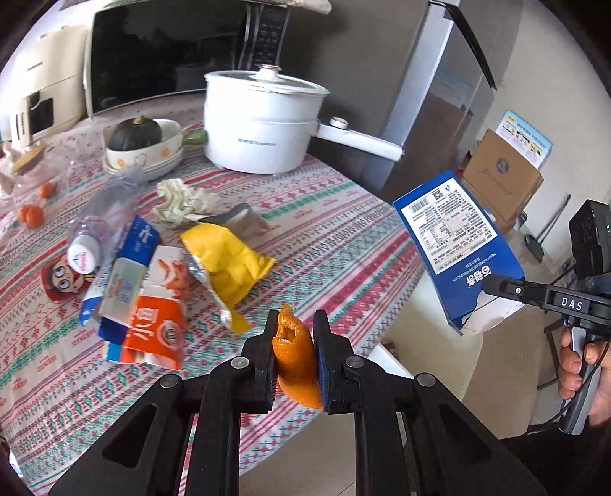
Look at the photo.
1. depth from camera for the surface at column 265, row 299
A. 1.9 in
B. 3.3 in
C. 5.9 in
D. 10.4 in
D. 10.4 in
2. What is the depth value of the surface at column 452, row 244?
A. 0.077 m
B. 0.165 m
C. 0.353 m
B. 0.165 m
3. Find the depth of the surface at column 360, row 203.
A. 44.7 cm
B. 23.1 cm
A. 44.7 cm
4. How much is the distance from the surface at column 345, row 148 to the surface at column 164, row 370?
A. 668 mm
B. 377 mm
A. 668 mm
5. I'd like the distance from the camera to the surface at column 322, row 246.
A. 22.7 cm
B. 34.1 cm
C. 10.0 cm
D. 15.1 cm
B. 34.1 cm
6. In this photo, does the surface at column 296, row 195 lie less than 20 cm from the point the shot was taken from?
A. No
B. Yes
A. No
